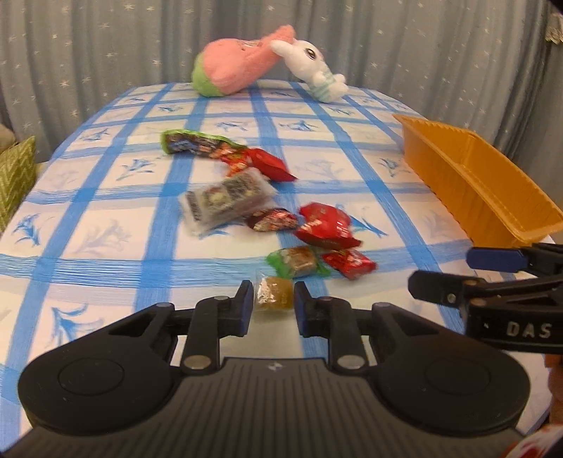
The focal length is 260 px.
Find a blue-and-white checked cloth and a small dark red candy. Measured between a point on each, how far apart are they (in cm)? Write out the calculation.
Blue-and-white checked cloth: at (98, 245), depth ≈ 19.6 cm
Small dark red candy: at (350, 263), depth ≈ 18.7 cm
Gap across the image ≈ 21.3 cm
Depth gap = 19.6 - 18.7 = 0.9 cm
Total distance = sqrt(gap across the image^2 + depth gap^2) = sqrt(21.3^2 + 0.9^2) = 21.3 cm
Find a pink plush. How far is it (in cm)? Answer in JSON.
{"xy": [233, 62], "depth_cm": 43.9}
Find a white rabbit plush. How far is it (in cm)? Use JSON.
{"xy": [303, 59], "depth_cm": 44.8}
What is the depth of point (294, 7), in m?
0.542
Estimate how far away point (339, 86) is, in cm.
48.7
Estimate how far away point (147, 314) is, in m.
0.084
